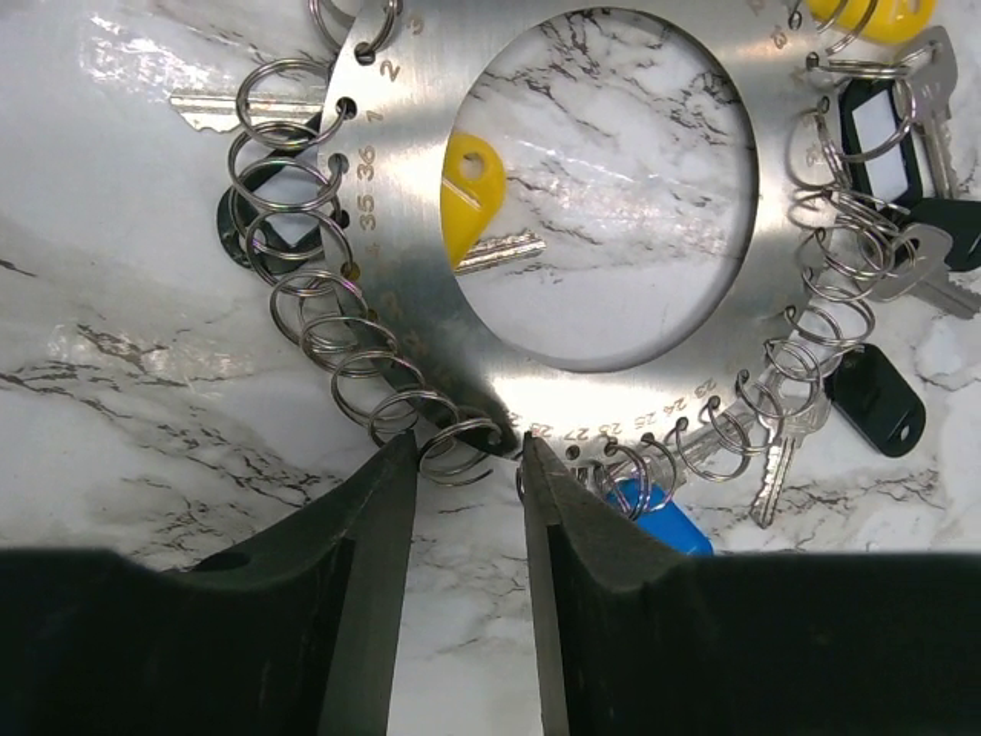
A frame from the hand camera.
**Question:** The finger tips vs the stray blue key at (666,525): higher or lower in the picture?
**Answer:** higher

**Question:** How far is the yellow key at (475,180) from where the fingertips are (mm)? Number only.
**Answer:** 65

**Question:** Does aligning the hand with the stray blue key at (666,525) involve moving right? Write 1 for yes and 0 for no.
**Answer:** 1

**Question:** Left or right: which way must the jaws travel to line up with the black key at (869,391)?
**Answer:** right

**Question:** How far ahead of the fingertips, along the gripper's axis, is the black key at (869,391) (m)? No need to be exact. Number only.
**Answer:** 0.03

